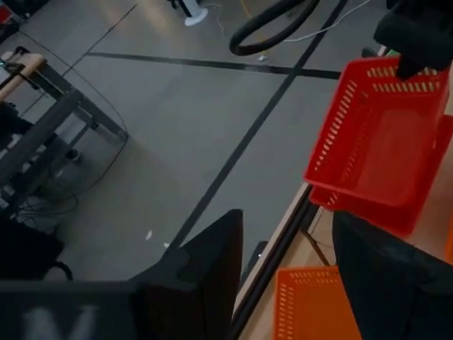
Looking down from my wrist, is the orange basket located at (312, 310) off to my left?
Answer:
no
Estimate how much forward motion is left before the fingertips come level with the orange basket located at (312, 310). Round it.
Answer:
Something like 27 centimetres.
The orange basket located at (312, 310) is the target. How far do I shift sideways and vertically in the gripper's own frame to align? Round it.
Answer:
It's 6 centimetres to the right and 30 centimetres down.
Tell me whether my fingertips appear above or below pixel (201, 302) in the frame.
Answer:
In the frame, the fingertips are above pixel (201, 302).
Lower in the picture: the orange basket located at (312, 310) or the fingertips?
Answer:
The orange basket located at (312, 310) is lower in the picture.
